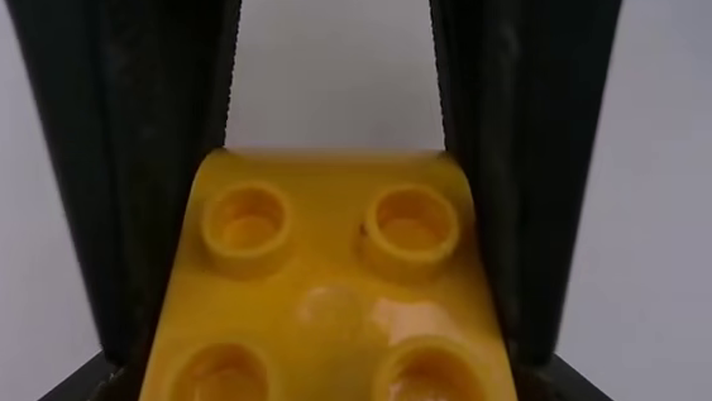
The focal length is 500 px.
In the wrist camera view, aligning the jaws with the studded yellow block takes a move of 0.1 cm right and 3.1 cm up.
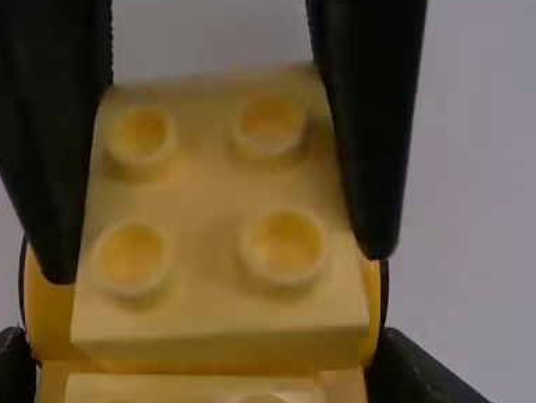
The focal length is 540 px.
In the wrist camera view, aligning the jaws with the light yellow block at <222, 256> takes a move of 0.3 cm right and 3.5 cm up.
